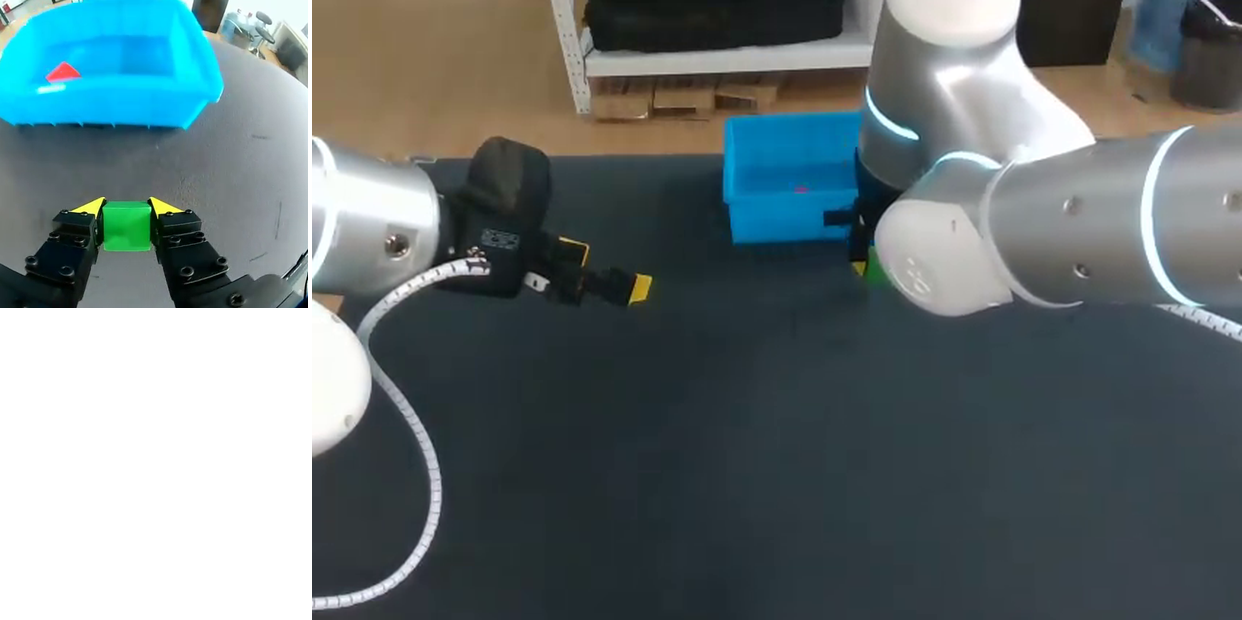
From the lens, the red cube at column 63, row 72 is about 11.7 cm away.
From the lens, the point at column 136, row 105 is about 10.5 cm away.
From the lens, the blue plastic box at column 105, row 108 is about 10.9 cm away.
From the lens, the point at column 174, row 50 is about 16.0 cm away.
